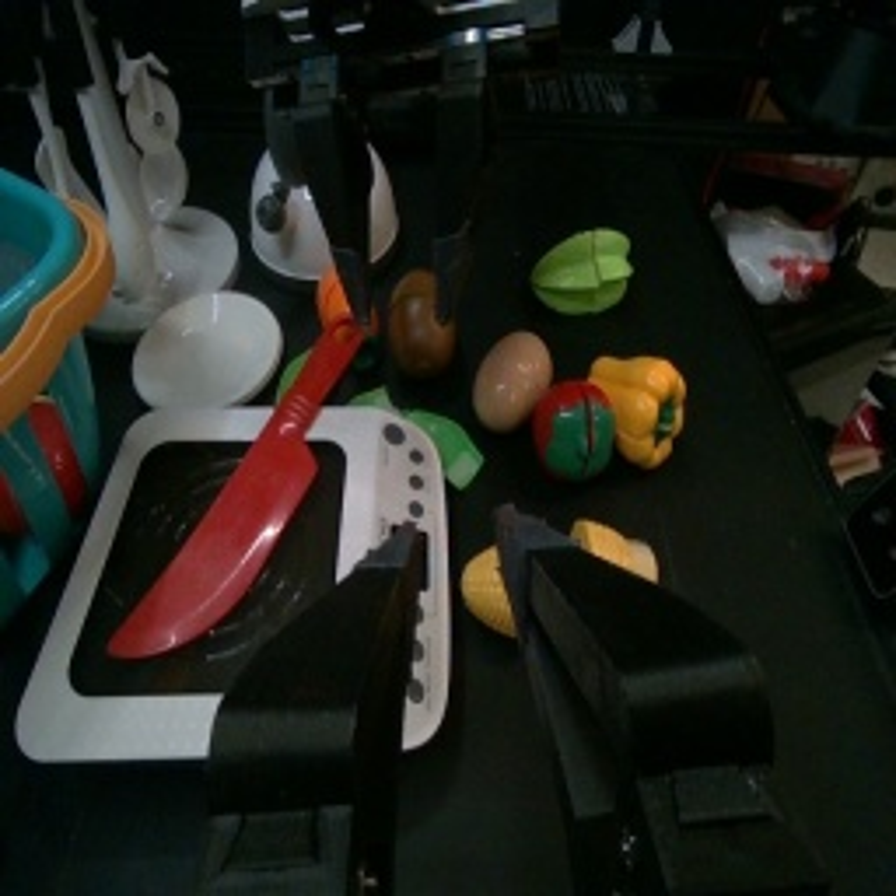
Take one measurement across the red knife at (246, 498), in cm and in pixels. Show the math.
Physical size ≈ 3.8 cm
Opposite edges: (226, 485), (284, 524)
Size in the image = √((284 − 226)² + (524 − 485)²) = 70 px
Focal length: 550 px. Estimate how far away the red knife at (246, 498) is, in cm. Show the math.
Distance from the camera = focal length × physical size / size in the image = 550 × 3.8 / 70 = 29.9 cm
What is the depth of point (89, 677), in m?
0.24
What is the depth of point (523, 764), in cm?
26.3
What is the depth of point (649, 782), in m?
0.07
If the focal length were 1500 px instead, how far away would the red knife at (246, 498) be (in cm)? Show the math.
Distance from the camera = focal length × physical size / size in the image = 1500 × 3.8 / 70 = 81.4 cm
